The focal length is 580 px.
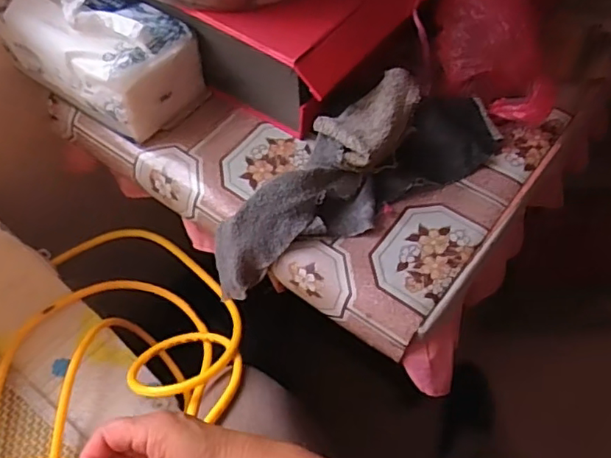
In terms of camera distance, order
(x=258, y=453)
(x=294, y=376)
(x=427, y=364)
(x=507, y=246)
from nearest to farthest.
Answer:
1. (x=258, y=453)
2. (x=427, y=364)
3. (x=507, y=246)
4. (x=294, y=376)

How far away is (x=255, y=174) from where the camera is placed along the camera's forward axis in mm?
488

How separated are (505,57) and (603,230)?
2.976 feet

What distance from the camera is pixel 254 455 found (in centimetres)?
36.6

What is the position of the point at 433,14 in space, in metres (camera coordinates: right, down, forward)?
(0.110, -0.184, 0.498)

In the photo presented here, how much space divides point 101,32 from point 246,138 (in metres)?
0.144

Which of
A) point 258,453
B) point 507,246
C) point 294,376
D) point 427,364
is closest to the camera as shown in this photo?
point 258,453

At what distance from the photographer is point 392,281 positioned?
1.408 feet

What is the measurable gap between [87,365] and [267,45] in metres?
0.341

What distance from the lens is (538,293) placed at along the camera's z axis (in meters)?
1.239

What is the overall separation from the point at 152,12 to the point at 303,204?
0.707 feet

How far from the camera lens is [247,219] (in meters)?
0.443

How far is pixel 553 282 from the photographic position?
125.4 cm

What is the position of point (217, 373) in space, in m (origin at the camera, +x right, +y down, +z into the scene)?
(-0.077, 0.126, 0.507)

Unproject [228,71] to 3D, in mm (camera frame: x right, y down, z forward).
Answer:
(-67, -138, 507)

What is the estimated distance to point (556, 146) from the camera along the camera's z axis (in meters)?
0.486

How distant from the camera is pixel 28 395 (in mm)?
539

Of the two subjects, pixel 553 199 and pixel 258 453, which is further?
pixel 553 199

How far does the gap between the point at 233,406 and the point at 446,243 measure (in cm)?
21.9

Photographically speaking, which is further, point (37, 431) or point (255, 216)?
point (37, 431)

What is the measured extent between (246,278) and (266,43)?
0.612 ft

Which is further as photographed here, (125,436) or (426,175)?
(426,175)

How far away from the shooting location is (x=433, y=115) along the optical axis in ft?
1.545
